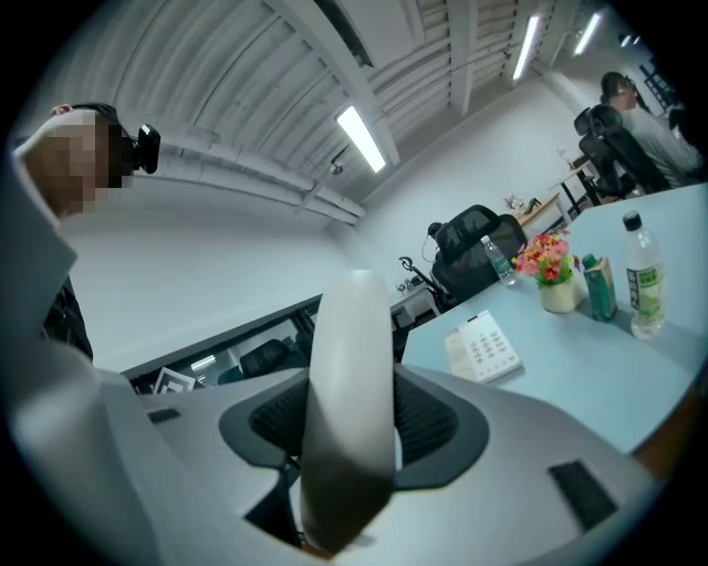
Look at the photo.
- distance camera to the pale handset near x=352, y=366: 0.08 meters
- closest between the point at x=388, y=370 and the point at x=486, y=150: the point at x=388, y=370
- the point at x=308, y=221 camera range: 3.08 meters
- the point at x=393, y=276 depth value: 3.21 meters
- depth to the point at x=382, y=261: 3.28 meters
